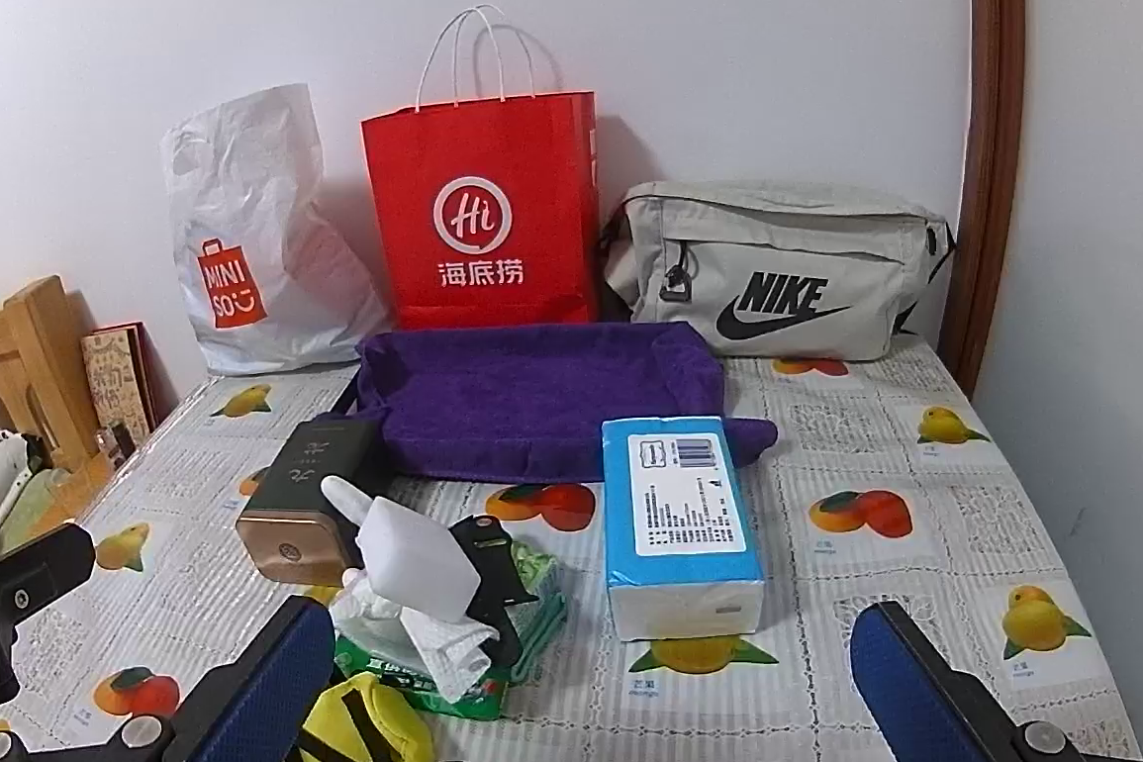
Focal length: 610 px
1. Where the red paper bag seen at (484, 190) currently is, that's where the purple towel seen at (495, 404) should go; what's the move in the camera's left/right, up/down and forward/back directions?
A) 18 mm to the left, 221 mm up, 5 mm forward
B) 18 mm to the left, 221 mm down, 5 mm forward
A)
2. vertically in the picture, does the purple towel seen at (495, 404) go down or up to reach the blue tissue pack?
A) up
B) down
B)
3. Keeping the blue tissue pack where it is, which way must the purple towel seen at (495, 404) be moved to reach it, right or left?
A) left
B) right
B)
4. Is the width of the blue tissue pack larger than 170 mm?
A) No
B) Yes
A)
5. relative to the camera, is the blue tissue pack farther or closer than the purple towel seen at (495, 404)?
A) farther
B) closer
B)
